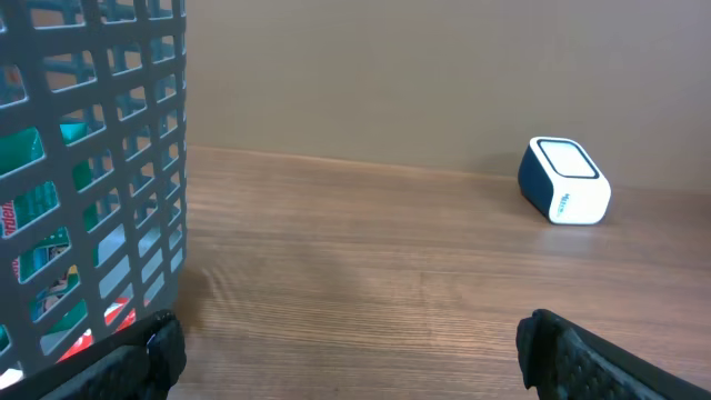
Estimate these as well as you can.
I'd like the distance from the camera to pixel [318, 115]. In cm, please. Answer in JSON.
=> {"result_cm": 59.8}
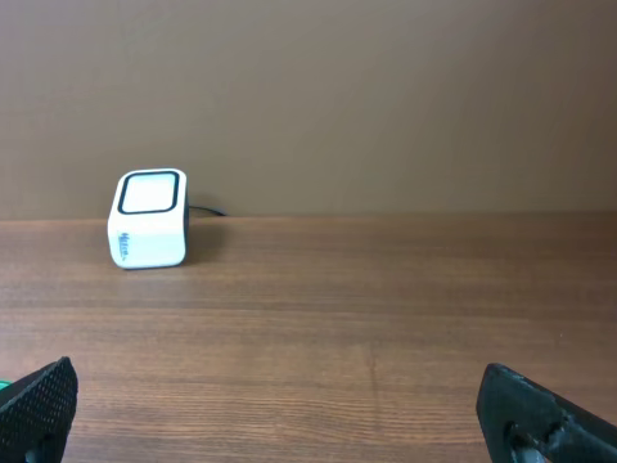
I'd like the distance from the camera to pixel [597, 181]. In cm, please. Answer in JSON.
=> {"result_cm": 62.7}
